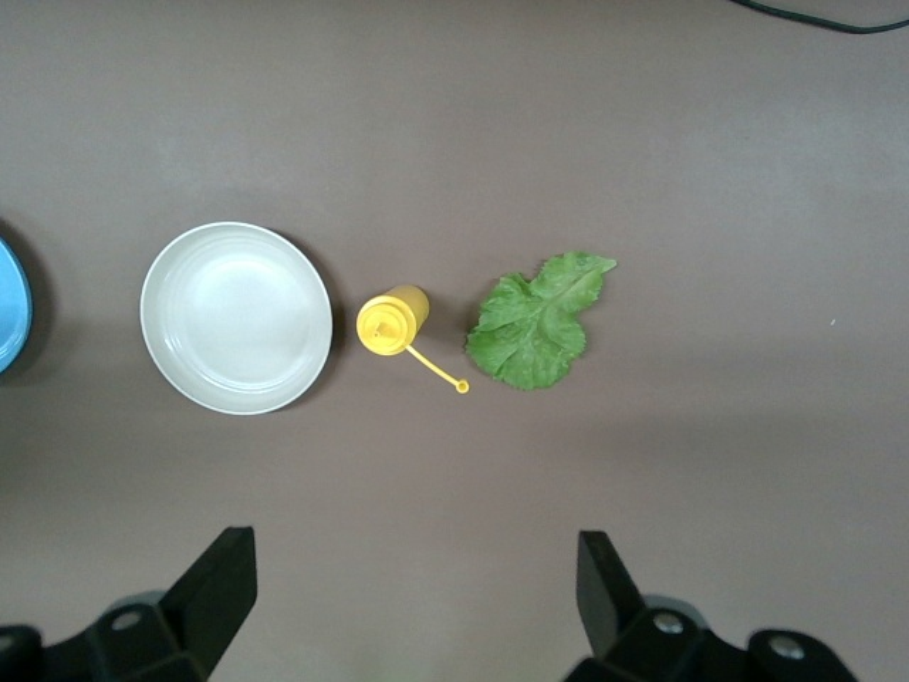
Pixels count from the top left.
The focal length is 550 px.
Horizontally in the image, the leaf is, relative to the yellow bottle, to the right.
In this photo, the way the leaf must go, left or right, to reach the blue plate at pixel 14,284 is left.
